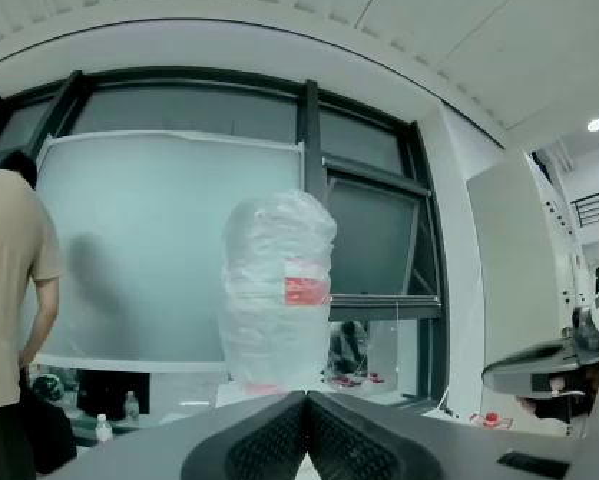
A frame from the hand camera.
Prompt: The wrapped bottle at column 278, row 280 nearer to the lens than point column 324, row 261?
Response: yes

Prompt: Point column 188, row 300 nearer to the lens than point column 265, row 201?
Response: no

Prompt: Point column 413, row 389 nearer to the lens than point column 462, row 416?
Response: no

Prompt: Point column 314, row 274 nearer to the lens than point column 280, row 142?
Response: yes

Prompt: How far does point column 324, row 261 sit from the wrapped bottle at column 278, row 280? (Unit: cm)
Response: 12 centimetres

